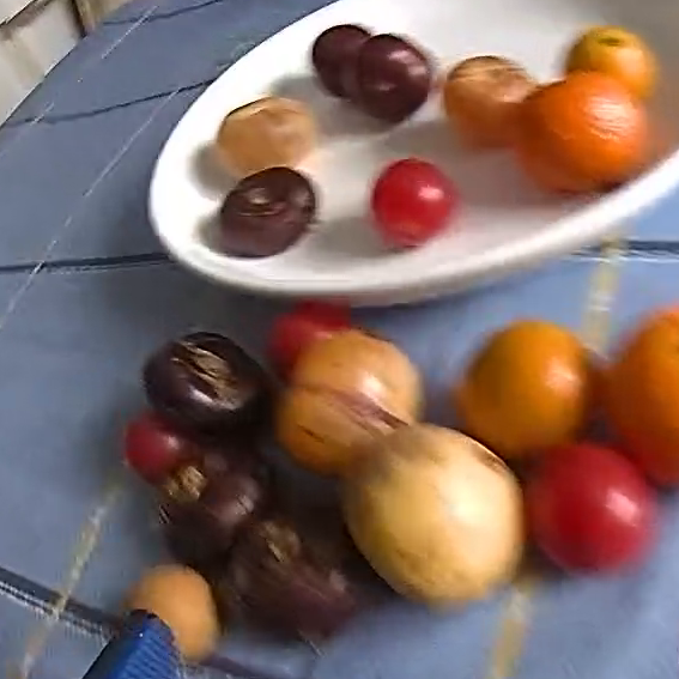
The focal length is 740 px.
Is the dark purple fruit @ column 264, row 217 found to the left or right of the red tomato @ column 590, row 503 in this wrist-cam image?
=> Left.
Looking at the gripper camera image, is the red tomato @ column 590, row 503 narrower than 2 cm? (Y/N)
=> N.
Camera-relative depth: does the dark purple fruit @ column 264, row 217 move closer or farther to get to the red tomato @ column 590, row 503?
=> Closer.
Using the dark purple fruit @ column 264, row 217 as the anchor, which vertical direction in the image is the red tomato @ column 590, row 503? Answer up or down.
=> Down.
